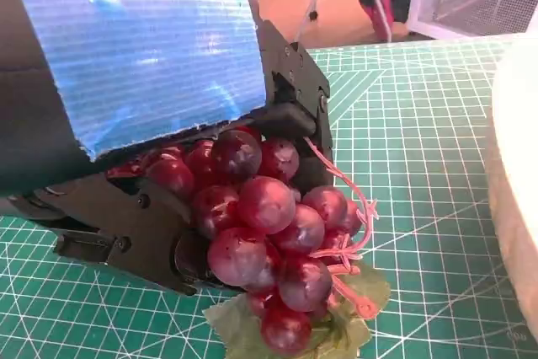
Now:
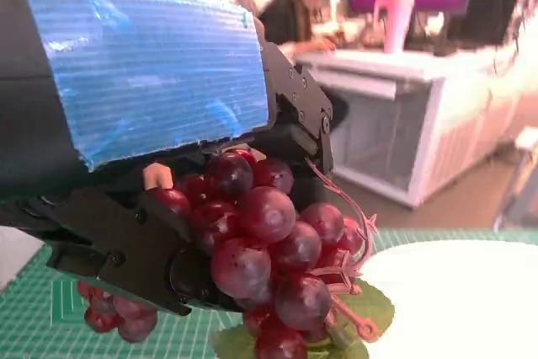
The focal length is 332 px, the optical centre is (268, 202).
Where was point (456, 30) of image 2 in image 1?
out of view
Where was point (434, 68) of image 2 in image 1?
out of view
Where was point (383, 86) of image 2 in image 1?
out of view
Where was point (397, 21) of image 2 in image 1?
out of view
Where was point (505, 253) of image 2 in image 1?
out of view
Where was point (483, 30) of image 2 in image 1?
out of view
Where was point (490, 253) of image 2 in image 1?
out of view
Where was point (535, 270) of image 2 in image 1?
out of view
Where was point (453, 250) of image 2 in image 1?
out of view
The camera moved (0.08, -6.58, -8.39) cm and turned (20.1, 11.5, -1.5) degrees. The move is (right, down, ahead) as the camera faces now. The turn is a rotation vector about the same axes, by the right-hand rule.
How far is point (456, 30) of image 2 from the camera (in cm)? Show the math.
Same point in image 1: out of view, so can't triangulate
Estimated depth ≈ 165.5 cm
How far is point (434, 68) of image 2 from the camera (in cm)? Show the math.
Same point in image 1: out of view, so can't triangulate
Estimated depth ≈ 134.0 cm
